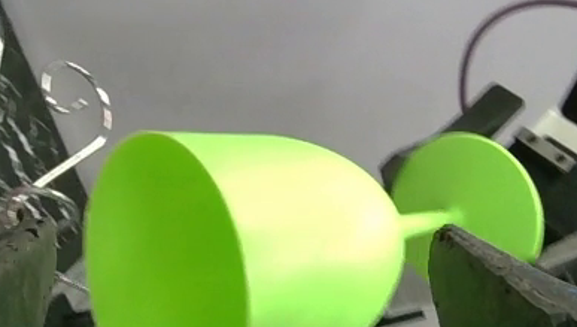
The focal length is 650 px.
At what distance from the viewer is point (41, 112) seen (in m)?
0.885

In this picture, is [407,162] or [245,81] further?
[245,81]

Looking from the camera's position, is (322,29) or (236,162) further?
(322,29)

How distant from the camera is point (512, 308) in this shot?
10.3cm

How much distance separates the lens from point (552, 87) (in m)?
0.778

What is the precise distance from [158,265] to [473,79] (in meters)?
0.670

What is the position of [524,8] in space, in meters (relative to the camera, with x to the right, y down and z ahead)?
(0.270, -0.179, 0.753)

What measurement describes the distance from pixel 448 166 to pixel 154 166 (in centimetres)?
16.4

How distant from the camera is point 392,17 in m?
0.789

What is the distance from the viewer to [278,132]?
0.871m

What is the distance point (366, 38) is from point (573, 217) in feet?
1.610

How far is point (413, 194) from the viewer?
313mm

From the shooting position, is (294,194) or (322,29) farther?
(322,29)

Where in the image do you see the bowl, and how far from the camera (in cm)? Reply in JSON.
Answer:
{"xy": [225, 279], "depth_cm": 16.9}

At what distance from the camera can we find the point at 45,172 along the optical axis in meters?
0.862

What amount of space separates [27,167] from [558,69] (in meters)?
0.671

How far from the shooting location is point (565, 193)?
364 mm

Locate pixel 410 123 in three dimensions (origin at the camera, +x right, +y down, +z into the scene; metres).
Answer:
(0.154, -0.051, 0.828)
